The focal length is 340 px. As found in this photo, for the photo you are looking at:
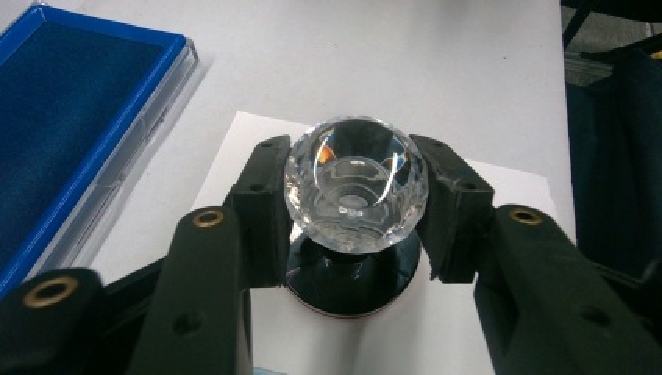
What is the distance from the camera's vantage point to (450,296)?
0.13m

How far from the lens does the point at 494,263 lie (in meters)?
0.07

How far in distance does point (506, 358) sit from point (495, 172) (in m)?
0.10

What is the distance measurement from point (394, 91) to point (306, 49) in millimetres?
55

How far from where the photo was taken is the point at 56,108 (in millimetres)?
146

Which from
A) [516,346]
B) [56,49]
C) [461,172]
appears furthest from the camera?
[56,49]

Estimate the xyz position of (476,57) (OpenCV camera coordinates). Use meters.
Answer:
(0.081, -0.073, 0.187)

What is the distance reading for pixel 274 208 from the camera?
0.261 ft

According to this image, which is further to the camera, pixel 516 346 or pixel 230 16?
pixel 230 16

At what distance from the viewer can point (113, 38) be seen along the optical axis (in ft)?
0.55

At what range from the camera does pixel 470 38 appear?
19.4 cm

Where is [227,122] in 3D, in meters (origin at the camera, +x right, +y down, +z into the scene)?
(-0.050, -0.031, 0.163)

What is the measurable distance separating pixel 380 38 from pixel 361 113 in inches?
2.22

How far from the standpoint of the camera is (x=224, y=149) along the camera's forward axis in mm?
155

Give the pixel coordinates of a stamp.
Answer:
[355, 191]

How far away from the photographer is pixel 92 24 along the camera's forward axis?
0.559ft

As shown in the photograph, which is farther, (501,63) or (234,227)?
(501,63)

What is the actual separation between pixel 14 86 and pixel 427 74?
0.640 ft
